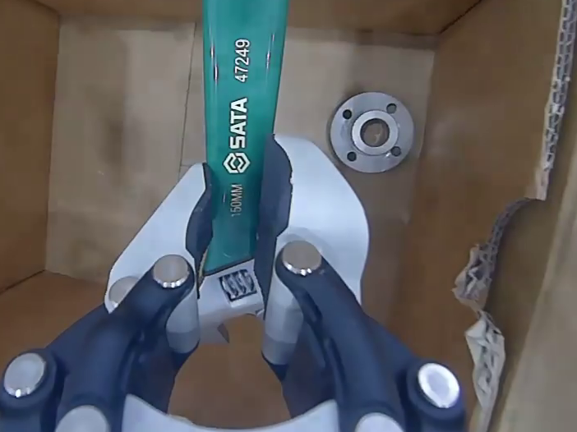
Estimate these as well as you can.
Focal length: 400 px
object width the round metal flange near x=370, y=130: 5.6 cm.
camera range to the round metal flange near x=370, y=130: 26.8 cm.
